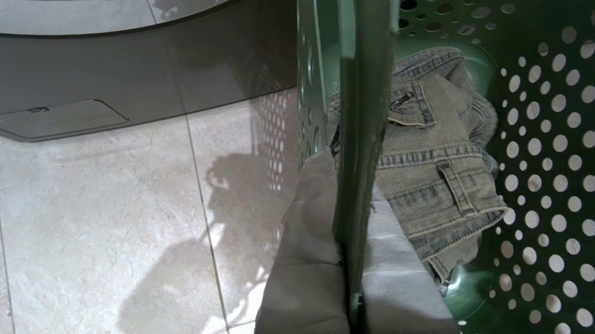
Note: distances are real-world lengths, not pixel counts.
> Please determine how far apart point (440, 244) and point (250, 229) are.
around 42.2 centimetres
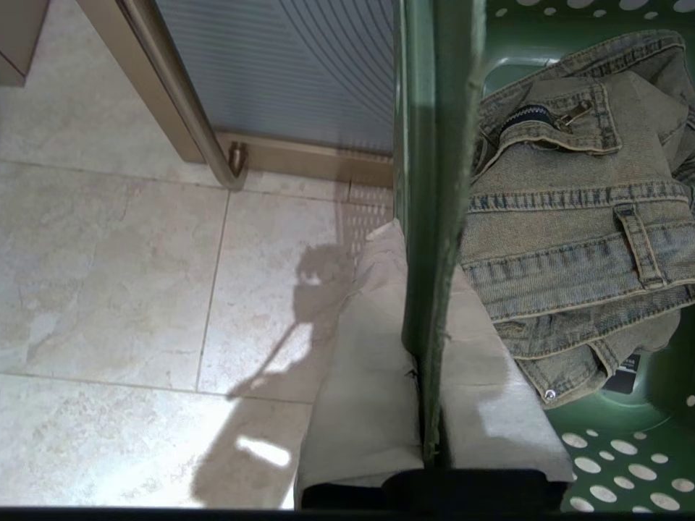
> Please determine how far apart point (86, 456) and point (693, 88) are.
around 89.1 centimetres
